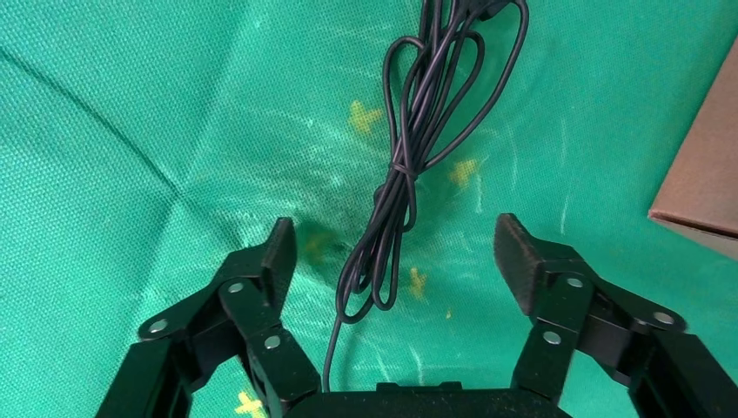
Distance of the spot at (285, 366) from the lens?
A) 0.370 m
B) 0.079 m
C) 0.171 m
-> B
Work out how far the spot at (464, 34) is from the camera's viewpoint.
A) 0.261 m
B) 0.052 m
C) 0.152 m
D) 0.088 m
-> C
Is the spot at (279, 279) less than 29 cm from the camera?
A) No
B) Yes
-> B
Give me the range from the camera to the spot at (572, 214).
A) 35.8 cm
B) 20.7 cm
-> B
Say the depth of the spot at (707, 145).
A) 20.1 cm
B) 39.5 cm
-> A
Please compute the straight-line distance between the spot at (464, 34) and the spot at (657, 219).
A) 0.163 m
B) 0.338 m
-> A
